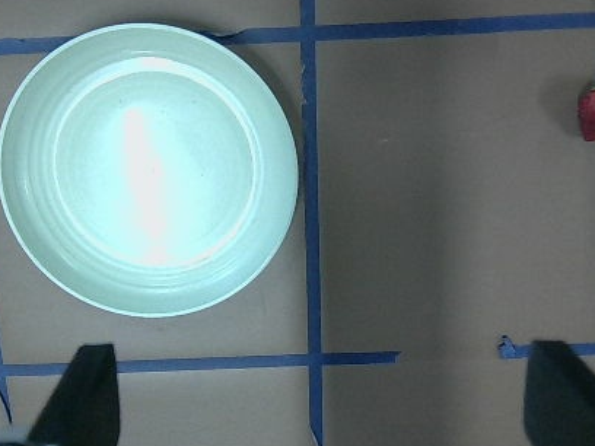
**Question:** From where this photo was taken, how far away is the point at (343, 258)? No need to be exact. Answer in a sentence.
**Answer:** Seen from the camera, the point at (343, 258) lies at a depth of 19 inches.

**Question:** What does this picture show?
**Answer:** A pale green round plate sits on a grey-brown surface marked with blue tape lines, with part of a small red object at the right edge and two dark gripper fingers at the bottom.

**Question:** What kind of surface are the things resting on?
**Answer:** They are on a flat, grey-brown surface divided by strips of blue tape.

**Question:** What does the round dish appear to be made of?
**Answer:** Smooth, shiny plastic, by the look of it

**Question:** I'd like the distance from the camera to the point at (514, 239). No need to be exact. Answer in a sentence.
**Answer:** In this image, the depth of the point at (514, 239) is roughly 19 inches.

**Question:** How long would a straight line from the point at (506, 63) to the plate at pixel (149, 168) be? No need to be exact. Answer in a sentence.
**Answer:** The segment joining the point at (506, 63) and the plate at pixel (149, 168) has a length of 10 inches.

